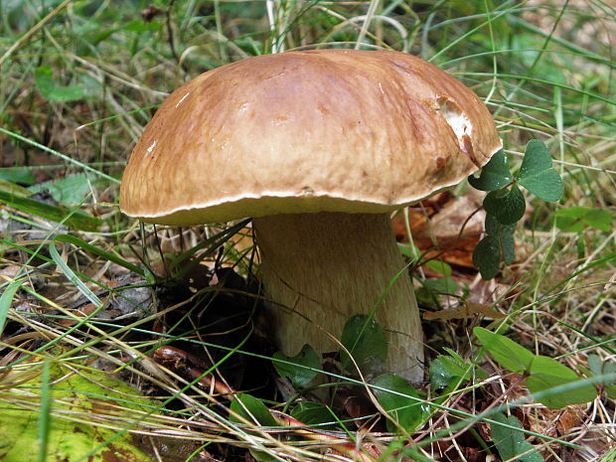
The distance between the lens and the brown fallen leaf located at 464,312 is 26.7 cm.
Looking through the camera, the mushroom cap located at 305,139 is about 21.0 cm away.
The depth of the small green plant located at 511,202 is 26.6 cm.
From the lens, the green leaf located at 99,252 is about 26.5 cm away.
Between the spot at 488,180 and the green leaf located at 99,252, the distance is 13.5 cm.
In this image, the depth of the spot at 186,158 is roughly 21.9 cm.
